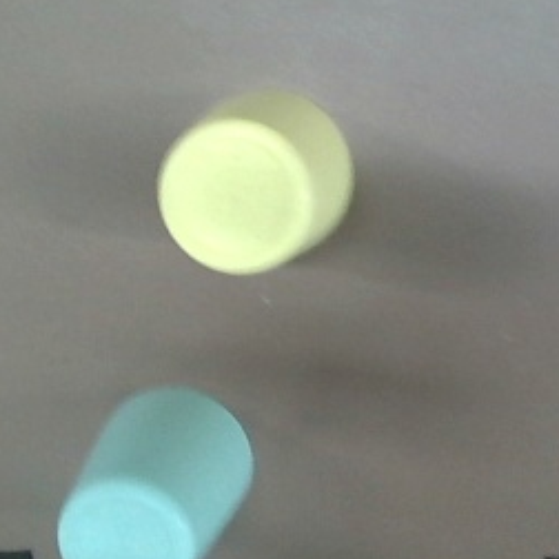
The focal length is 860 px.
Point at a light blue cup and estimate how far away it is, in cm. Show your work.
Location: (167, 471)
Endpoints: (90, 460), (217, 536)
Size in pixels = √((217 − 90)² + (536 − 460)²) = 148 px
True size ≈ 6.3 cm
Depth = focal length × true size / size in pixels = 860 × 6.3 / 148 = 36.6 cm
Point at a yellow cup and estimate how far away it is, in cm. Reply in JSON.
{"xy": [256, 178], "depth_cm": 30.9}
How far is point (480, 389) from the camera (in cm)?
40.6
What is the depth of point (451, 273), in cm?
39.5
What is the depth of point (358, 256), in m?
0.396
